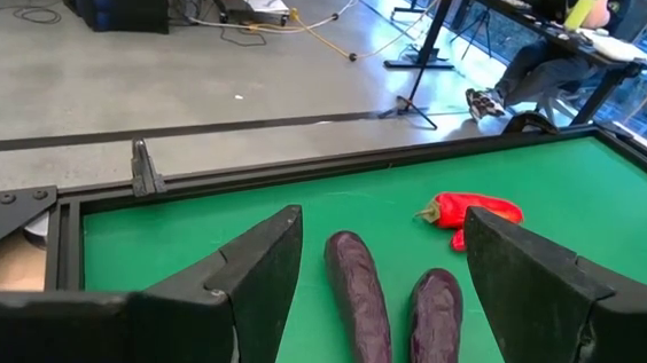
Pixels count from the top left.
How far must the end effector move forward until its tips are level with the eggplants near <355, 271>?
A. 3 inches
B. 6 inches
Answer:
B
what in-plane offset gets the end effector aligned with the eggplants near <355, 271> in the wrist cam view
A. left 0 inches and down 5 inches
B. left 0 inches and up 5 inches
Answer:
A
